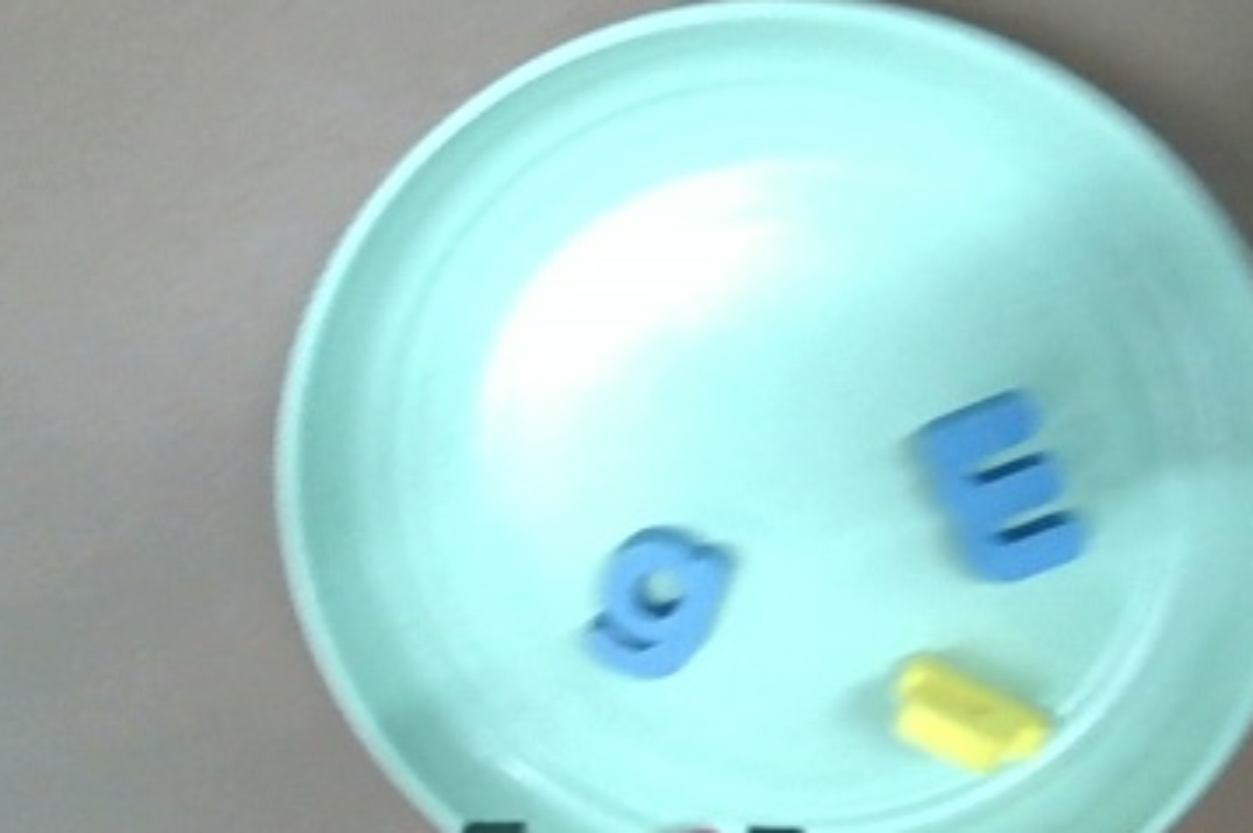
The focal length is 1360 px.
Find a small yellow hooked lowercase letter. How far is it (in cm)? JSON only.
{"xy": [953, 715], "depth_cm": 28.7}
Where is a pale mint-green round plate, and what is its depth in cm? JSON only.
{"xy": [680, 285], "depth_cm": 27.5}
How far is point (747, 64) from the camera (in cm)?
25.0
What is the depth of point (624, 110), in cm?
25.8
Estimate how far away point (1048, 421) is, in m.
0.273
